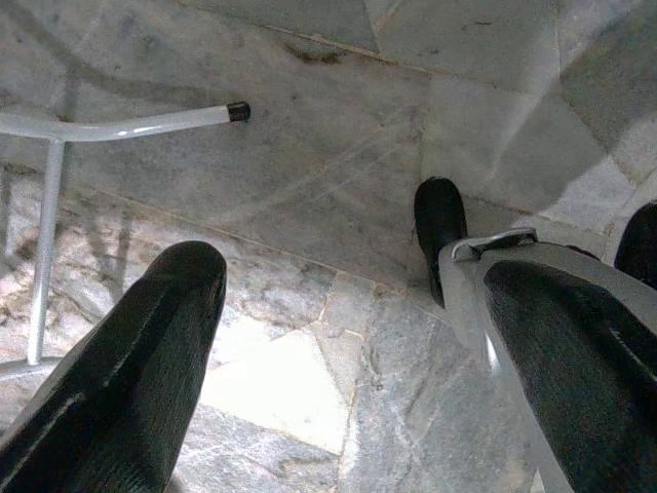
Prompt: Estimate the depth separation of pixel [13, 196] relative to pixel [439, 77]. Answer in centimeters.
Response: 11.3 centimeters

Prompt: Estimate the depth separation of pixel [398, 146] relative to pixel [146, 333]. Answer in centimeters.
Response: 54.3 centimeters

Prompt: distance from camera to pixel [321, 441], in centimeters?
Response: 69.8 centimeters

Prompt: Pixel [321, 441] and pixel [146, 333]: distance, in centimeters?
Response: 70.8 centimeters

